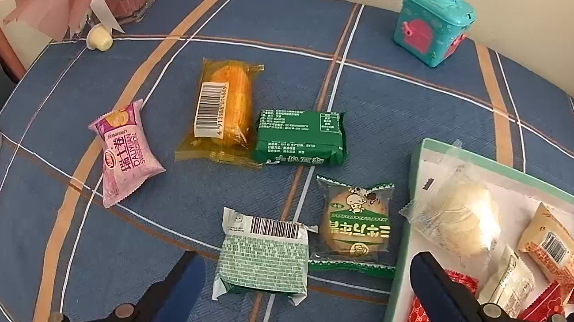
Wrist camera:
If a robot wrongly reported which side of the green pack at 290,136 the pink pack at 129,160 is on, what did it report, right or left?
Right.
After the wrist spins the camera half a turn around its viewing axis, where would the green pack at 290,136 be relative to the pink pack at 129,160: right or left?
Left.
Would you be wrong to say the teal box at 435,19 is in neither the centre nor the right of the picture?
Yes.
